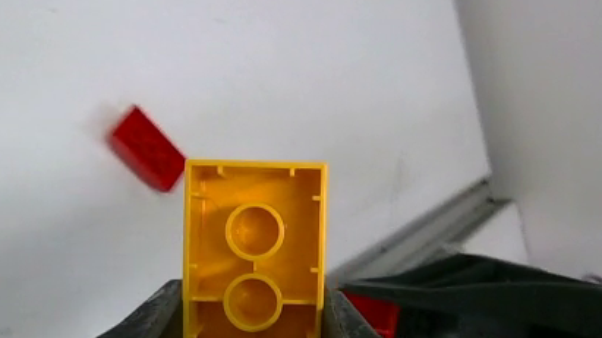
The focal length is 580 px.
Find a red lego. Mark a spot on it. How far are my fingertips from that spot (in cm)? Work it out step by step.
Where the fingertips would meet: pixel (253, 299), depth ≈ 14.9 cm
Red lego: pixel (135, 141), depth ≈ 41.8 cm
Ahead = object depth − fingertip depth = 41.8 − 14.9 = 26.9 cm
Right of the fingertips ≈ -9.7 cm
Down from the fingertips ≈ -8.5 cm
Total distance = √(ahead² + right² + down²) = √(26.9² + (-9.7)² + (-8.5)²) = 29.8 cm
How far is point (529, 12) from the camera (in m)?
0.794
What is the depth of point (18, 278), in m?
0.375
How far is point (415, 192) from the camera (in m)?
0.712
